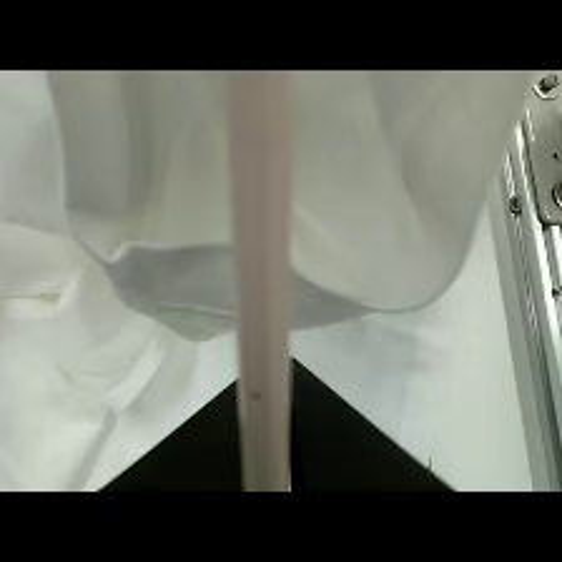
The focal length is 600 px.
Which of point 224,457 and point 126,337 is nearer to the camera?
point 224,457

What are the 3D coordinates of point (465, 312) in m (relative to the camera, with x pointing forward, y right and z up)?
(0.318, 0.107, -0.011)

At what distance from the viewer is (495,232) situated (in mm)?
334

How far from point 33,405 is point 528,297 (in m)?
0.254

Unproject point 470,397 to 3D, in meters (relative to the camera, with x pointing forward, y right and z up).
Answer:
(0.308, 0.107, -0.055)

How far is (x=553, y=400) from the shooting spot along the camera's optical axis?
316mm

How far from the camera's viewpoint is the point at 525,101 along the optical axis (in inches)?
13.17

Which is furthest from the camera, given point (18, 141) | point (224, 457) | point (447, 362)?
point (447, 362)

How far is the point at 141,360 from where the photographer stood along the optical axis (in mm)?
259

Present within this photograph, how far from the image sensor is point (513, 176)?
338mm

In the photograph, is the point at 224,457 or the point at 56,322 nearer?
the point at 224,457

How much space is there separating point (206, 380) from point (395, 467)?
0.655 ft

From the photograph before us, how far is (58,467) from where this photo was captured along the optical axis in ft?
0.787

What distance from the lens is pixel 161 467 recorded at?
0.240ft

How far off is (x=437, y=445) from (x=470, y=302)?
7.8cm

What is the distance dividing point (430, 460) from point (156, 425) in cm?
13.5

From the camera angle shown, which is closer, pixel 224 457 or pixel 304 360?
pixel 224 457

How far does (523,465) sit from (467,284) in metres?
0.097

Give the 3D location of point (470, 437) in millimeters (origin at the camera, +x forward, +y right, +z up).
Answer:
(304, 105, -74)

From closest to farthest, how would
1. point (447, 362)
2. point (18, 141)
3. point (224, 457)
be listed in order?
point (224, 457) → point (18, 141) → point (447, 362)

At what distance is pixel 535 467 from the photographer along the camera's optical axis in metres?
0.312

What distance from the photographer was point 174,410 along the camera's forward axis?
0.260m

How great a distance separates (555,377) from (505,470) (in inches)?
2.18
